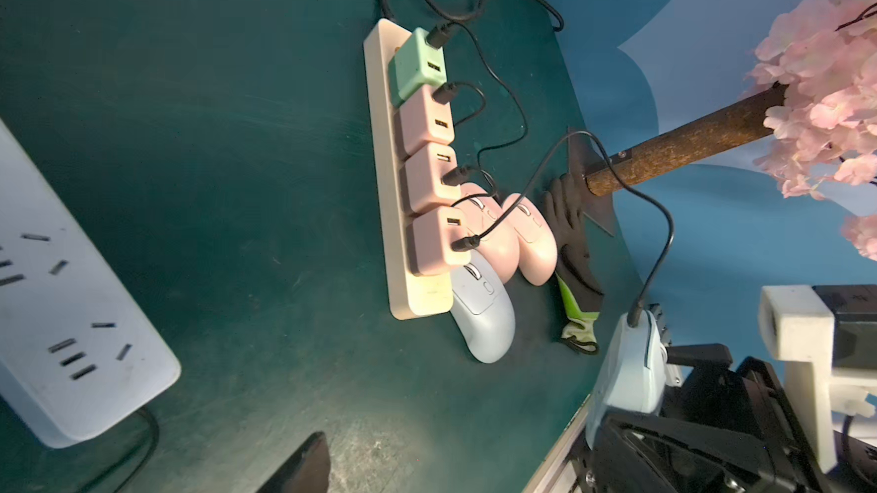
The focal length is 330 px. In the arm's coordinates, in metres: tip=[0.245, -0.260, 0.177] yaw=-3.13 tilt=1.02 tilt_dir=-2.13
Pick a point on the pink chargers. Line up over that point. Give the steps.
Pink chargers: pixel (429, 179)
Spot straight below the gripper: (290, 396)
Offset right in the picture ≈ 0.050 m
Offset up in the picture ≈ 0.131 m
Picture right, in the arm's axes = (cos(yaw), sin(yaw)) = (cos(-3.13), sin(-3.13)) = (-1.000, -0.012)
Picture up, in the arm's axes = (-sin(yaw), cos(yaw)) = (0.012, -1.000)
Move = offset right * picture right + offset up * picture up = 0.050 * (-1.000, -0.012) + 0.131 * (0.012, -1.000) = (-0.048, -0.132) m
Target = tip + move = (0.245, -0.260) + (-0.048, -0.132) = (0.197, -0.392) m
Distance to move = sqrt((-0.048)^2 + (-0.132)^2) = 0.140 m
Lined up before the move (within 0.02 m)? 0.140 >= 0.02, so no
